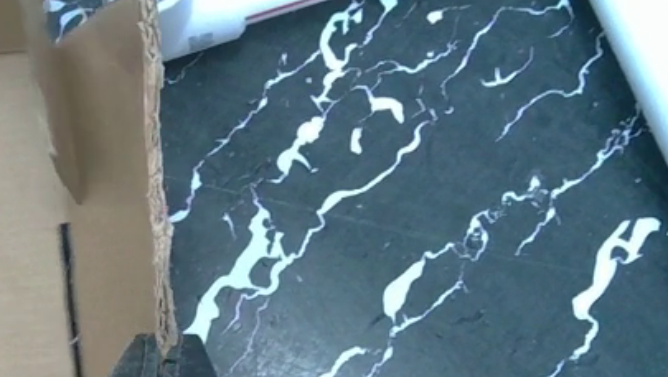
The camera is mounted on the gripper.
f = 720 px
Query: How far back from the lens is the spot at pixel (182, 112)? Reply in plain English.
Result: Estimated at 11.8 inches.
Query: The spot at pixel (355, 251) and the spot at pixel (12, 9): which one is nearer to the camera? Reply in plain English.
Result: The spot at pixel (12, 9) is the nearer one.
Query: The spot at pixel (70, 214) is how far from the camera? Reply in plain English.
Result: Maybe 10.2 inches.
Query: Distance between the spot at pixel (182, 112) and the spot at pixel (12, 9) please
Reply in plain English.
Result: 3.2 inches
Query: Straight-line distance, the spot at pixel (187, 247) to the spot at pixel (355, 251)? Reply in plain English.
Result: Around 2.6 inches.
